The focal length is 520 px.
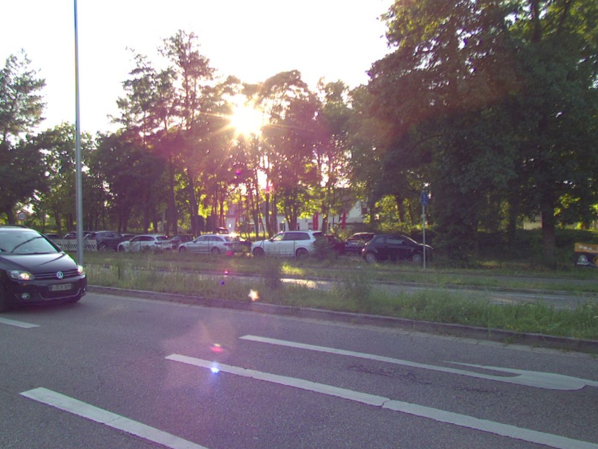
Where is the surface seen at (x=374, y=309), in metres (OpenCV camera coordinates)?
(1.16, 1.31, 8.56)

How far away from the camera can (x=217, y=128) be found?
148ft

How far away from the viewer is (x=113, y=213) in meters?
56.9

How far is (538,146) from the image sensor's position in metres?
21.8

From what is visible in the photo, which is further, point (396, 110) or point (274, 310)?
point (396, 110)

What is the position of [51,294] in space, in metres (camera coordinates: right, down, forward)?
(-4.62, 1.27, 9.21)

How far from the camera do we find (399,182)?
25483 mm

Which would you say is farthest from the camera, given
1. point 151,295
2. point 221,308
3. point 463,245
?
point 463,245

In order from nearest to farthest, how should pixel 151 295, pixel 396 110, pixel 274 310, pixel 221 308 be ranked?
pixel 274 310 → pixel 221 308 → pixel 151 295 → pixel 396 110

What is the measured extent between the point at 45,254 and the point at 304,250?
21373 millimetres

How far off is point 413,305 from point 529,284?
34.8 ft

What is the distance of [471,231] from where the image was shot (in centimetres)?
2580

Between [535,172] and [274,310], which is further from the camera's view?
[535,172]

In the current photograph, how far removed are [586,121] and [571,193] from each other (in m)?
3.04

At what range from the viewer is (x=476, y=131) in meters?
19.9

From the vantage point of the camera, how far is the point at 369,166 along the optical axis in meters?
35.7

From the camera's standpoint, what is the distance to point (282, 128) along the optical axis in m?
48.1

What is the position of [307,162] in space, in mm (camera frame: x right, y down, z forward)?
(645, -5031, 44202)

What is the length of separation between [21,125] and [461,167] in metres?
32.6

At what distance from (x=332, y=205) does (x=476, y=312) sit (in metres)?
47.3

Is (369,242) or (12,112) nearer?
(369,242)

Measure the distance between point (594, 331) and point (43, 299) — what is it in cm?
846

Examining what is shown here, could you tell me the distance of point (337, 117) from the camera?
47682 mm
